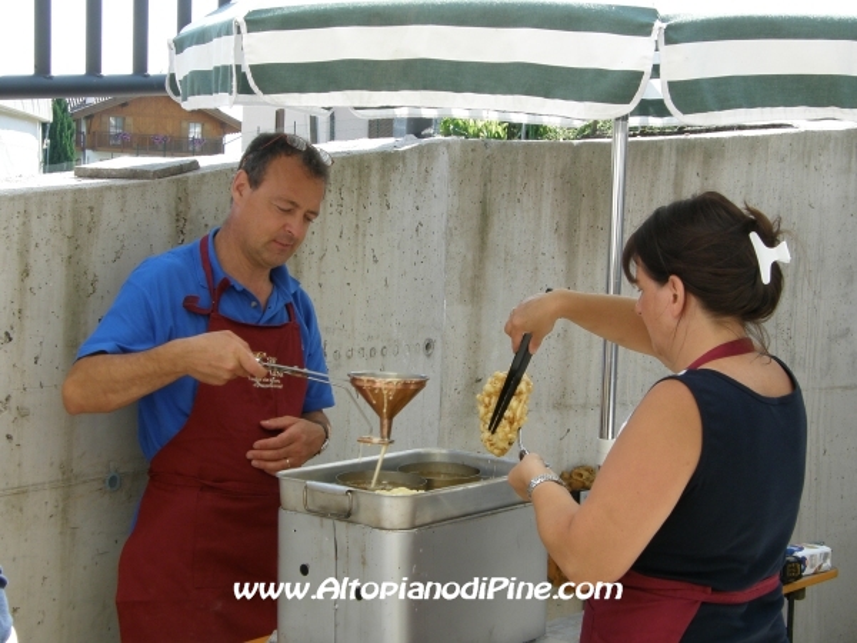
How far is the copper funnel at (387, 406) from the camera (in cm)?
284.2
